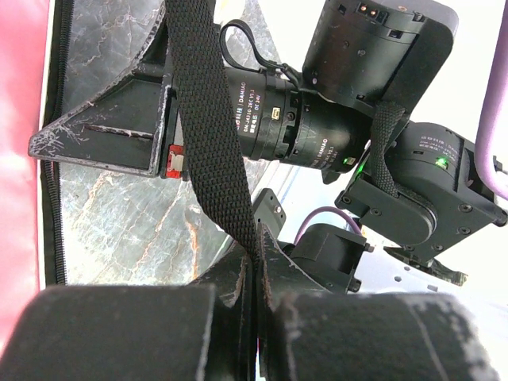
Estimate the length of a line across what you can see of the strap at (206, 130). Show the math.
True span ≈ 1.9 cm
Edge pixels: (183, 135), (235, 125)
Apparent span = √((235 − 183)² + (135 − 125)²) = 53 px
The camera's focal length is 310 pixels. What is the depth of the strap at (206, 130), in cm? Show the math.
Distance = focal length × true span ÷ apparent span = 310 × 1.9 ÷ 53 = 11.1 cm
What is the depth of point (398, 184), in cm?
18.7
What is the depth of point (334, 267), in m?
0.298
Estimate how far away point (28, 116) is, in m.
0.206
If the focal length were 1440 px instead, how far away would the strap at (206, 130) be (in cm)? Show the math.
Distance = focal length × true span ÷ apparent span = 1440 × 1.9 ÷ 53 = 51.6 cm
